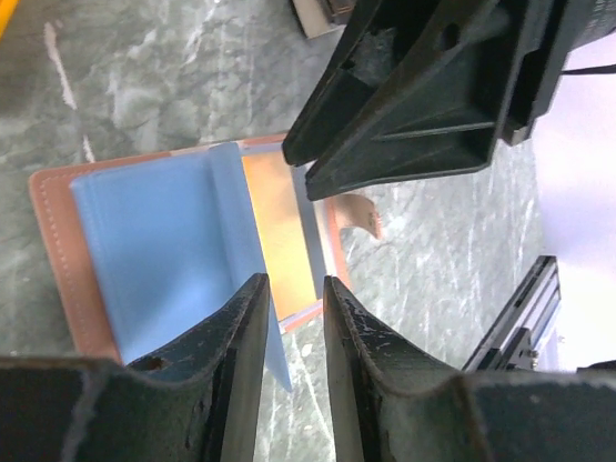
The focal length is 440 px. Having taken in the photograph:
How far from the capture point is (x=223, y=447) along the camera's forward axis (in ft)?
0.22

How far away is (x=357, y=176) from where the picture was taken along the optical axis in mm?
184

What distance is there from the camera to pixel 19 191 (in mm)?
148

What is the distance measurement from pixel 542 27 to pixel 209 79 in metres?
0.14

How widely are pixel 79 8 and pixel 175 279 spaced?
112 mm

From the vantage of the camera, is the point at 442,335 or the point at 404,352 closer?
the point at 404,352

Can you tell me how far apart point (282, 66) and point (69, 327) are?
171mm

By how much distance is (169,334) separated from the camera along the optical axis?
7.17 inches

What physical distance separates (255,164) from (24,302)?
0.12 m

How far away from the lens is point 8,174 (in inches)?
5.73

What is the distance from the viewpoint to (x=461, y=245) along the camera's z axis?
42.4 centimetres

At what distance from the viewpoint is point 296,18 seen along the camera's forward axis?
0.830 ft

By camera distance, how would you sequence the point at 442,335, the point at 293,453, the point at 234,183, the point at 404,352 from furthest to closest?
1. the point at 442,335
2. the point at 293,453
3. the point at 234,183
4. the point at 404,352

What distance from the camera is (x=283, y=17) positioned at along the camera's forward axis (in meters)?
0.24

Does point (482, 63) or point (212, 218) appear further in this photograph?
point (212, 218)

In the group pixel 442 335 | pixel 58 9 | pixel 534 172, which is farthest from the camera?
pixel 534 172

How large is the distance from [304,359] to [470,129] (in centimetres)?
15.6

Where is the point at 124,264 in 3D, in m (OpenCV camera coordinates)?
(-0.071, 0.013, 0.166)

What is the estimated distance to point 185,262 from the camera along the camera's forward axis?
0.616 feet

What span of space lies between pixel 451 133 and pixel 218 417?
158 mm

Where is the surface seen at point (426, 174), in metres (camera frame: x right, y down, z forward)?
(0.051, -0.024, 0.188)

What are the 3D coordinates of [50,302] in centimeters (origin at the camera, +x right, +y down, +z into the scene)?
(-9.4, 2.6, 15.5)
